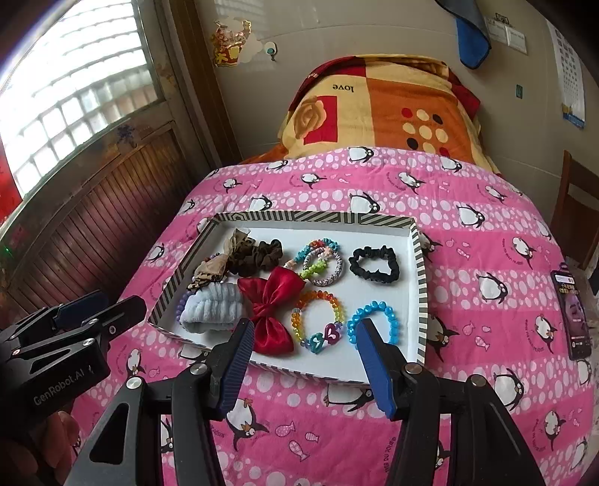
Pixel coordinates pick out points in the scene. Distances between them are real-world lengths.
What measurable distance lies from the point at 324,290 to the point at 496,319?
0.233 meters

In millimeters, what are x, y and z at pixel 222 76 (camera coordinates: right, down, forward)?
(-271, -651, 563)

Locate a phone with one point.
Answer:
(572, 314)

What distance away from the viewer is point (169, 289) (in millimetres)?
293

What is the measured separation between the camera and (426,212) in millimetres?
334

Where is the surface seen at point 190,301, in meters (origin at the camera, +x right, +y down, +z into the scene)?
(-0.129, 0.043, 0.246)

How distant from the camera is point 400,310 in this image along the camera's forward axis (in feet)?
0.810

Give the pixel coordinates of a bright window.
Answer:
(71,86)

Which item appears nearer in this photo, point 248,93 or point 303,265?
point 303,265

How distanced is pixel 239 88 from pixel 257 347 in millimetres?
798

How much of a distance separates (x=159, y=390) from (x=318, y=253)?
0.277 metres

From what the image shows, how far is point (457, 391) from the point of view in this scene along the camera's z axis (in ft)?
0.199

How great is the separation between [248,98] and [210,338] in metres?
0.758

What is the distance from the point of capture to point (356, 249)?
31.8 centimetres

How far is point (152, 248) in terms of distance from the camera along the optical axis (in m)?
0.409

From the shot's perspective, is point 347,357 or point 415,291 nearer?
point 347,357

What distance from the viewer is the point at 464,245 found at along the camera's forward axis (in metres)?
0.286

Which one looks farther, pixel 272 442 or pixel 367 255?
pixel 367 255

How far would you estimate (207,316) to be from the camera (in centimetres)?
23.2
